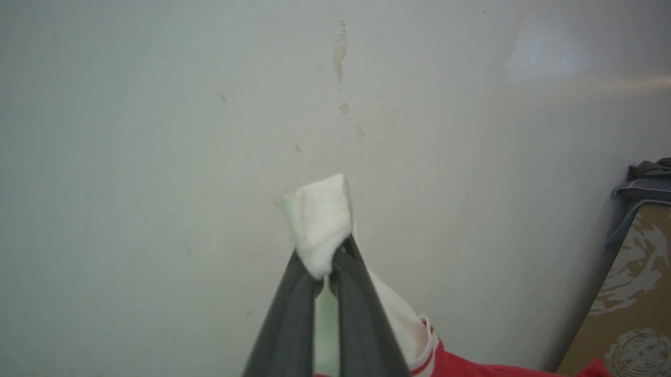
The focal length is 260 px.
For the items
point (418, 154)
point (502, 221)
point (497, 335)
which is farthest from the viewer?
point (497, 335)

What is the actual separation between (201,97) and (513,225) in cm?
68.6

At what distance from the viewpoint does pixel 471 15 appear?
0.467m

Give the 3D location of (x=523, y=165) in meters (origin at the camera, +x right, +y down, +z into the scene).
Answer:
(0.426, -0.037, 0.576)

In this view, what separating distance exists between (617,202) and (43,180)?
1.250 m

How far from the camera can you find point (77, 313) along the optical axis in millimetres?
344

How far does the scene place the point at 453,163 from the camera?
1.670ft

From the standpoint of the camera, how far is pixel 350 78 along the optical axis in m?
0.412

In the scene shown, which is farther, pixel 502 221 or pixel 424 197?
pixel 502 221

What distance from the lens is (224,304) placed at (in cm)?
40.9

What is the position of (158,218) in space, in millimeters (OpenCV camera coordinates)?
(-244, 50, 356)

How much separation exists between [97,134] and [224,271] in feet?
0.819

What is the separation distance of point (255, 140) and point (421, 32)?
13.21 inches

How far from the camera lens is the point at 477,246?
57.3 centimetres

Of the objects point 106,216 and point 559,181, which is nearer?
point 106,216

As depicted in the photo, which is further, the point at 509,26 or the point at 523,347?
the point at 523,347

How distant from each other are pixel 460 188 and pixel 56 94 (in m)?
0.643

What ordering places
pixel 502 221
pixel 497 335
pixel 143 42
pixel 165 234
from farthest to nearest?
pixel 497 335, pixel 502 221, pixel 165 234, pixel 143 42

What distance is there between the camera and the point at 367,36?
410 mm

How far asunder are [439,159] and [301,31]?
32.8 cm

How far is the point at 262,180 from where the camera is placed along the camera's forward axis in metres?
0.393

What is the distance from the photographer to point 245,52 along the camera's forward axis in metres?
0.357

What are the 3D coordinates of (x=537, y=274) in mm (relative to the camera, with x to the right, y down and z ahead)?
(534, 244, 668)
